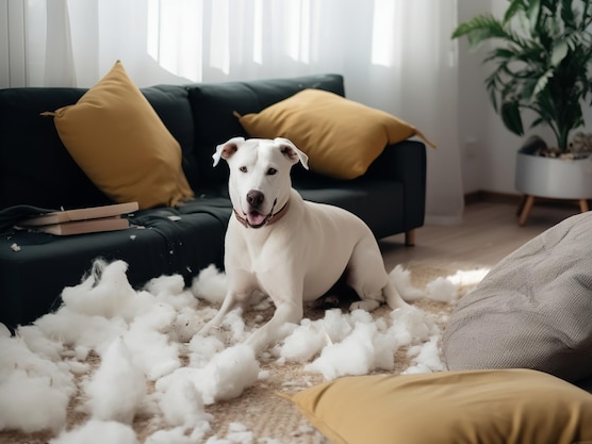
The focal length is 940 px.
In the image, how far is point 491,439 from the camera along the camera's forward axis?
195 centimetres

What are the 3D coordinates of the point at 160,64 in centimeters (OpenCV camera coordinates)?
(-61, -71, 420)

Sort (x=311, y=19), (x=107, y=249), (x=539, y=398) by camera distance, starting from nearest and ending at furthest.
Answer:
(x=539, y=398)
(x=107, y=249)
(x=311, y=19)

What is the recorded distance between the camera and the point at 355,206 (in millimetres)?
3994

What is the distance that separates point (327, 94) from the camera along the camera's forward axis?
4.45m

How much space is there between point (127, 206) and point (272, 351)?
2.58 feet

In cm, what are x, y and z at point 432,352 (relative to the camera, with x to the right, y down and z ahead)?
(41, 39, 282)

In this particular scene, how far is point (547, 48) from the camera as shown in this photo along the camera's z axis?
496cm

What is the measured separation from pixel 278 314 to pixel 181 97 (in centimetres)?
137

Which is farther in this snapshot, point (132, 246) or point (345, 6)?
point (345, 6)

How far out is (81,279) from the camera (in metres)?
2.95

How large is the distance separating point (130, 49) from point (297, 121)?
2.59ft

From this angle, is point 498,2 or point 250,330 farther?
point 498,2

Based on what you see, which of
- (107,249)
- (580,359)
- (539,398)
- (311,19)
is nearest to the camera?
(539,398)

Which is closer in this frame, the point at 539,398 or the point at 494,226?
the point at 539,398

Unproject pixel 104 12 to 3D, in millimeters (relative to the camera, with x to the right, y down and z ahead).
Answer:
(-809, -887, 3973)

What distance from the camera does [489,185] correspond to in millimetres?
5986

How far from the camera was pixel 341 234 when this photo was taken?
10.7 feet

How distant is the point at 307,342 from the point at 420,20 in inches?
112

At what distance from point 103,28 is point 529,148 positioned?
8.72 ft

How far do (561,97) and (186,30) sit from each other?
6.83 feet

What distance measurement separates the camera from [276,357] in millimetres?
2811

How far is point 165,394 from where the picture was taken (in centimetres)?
234
